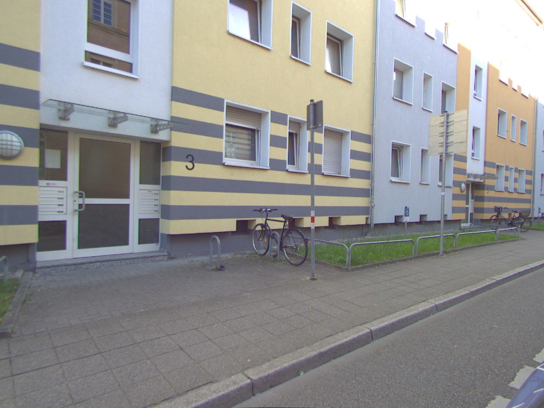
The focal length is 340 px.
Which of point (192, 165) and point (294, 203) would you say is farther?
point (294, 203)

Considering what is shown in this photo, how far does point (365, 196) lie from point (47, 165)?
844 centimetres

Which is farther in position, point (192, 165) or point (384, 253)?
point (384, 253)

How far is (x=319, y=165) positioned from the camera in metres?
9.24

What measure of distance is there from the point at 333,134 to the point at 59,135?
700cm

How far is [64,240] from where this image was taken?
577cm

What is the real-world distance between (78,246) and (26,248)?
0.79 metres

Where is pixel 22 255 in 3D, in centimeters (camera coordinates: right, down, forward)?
(-380, 75, 521)

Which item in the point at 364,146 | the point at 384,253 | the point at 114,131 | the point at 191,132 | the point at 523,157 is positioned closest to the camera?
the point at 114,131

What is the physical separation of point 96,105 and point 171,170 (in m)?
1.64

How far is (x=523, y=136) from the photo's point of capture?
2009 centimetres

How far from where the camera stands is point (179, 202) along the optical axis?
21.9 feet

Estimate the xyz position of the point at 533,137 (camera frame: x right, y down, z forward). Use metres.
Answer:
(15.88, -3.88, 20.25)

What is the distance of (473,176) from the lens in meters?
15.6

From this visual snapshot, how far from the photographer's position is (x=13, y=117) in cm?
495

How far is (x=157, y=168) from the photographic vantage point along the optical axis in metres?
6.84

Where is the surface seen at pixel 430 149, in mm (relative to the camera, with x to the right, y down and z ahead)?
(4184, -1377, 8822)

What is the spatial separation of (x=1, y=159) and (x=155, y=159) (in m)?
2.48

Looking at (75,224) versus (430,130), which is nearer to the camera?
(75,224)

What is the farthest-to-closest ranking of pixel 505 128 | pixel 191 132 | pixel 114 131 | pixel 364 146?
pixel 505 128 > pixel 364 146 > pixel 191 132 > pixel 114 131

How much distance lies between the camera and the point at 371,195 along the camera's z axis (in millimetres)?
10934

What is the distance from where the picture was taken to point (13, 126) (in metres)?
4.94

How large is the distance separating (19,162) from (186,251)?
316 centimetres
